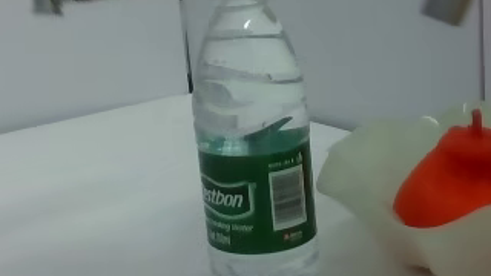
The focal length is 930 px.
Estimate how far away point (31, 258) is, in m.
0.579
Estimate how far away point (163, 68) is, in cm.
99.2
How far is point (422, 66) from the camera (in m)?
0.717
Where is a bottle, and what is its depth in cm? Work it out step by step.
Position in the image: (250, 100)
Edges: (197, 134), (309, 123)
Apparent span = √((309 - 197)² + (134 - 123)²) = 113 px
Real span ≈ 5.7 cm
Distance = focal length × real span / apparent span = 930 × 5.7 / 113 = 46.9 cm
